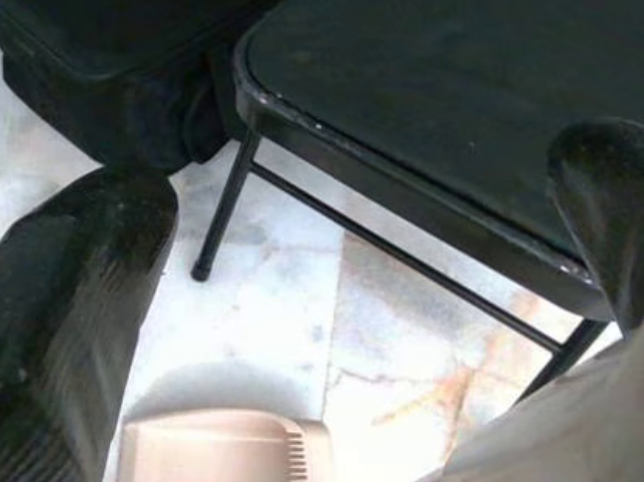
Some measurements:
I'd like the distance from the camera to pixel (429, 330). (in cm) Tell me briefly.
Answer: About 81.8 cm.
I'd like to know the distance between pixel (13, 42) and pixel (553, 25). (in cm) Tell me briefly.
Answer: About 63.4 cm, straight-line.
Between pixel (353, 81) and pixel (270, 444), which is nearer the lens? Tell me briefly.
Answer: Going with pixel (353, 81).
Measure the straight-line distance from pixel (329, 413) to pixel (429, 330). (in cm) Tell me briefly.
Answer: Looks like 16.5 cm.
